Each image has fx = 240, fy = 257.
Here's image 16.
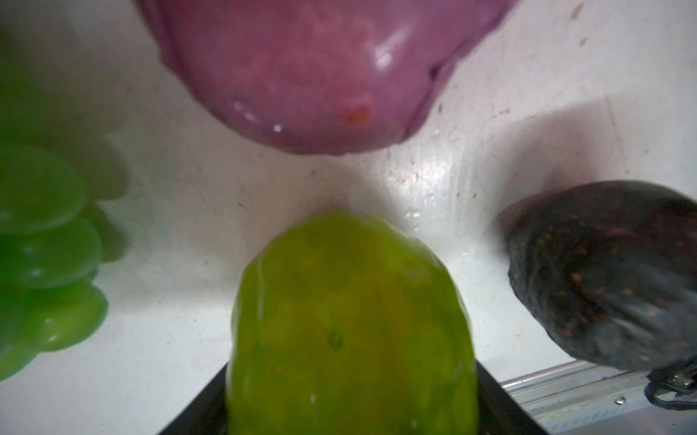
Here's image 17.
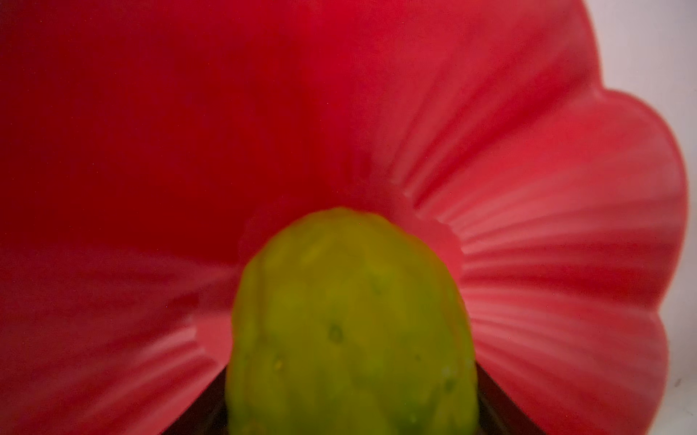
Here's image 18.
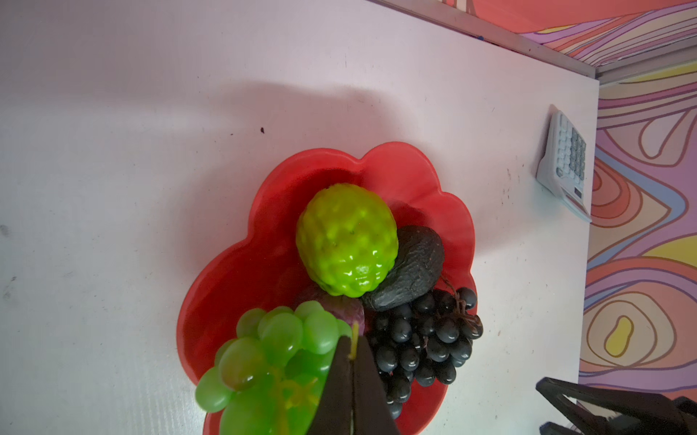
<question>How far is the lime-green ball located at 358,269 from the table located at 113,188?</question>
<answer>15.7 centimetres</answer>
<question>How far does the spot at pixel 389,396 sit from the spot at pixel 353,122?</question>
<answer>22.0 centimetres</answer>
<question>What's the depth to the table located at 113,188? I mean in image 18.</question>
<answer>14.7 centimetres</answer>
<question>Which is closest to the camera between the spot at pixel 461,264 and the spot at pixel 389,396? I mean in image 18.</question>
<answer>the spot at pixel 389,396</answer>
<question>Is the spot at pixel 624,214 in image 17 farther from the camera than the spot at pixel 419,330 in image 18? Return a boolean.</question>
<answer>false</answer>
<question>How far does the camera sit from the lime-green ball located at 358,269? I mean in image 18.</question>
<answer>15.3 centimetres</answer>
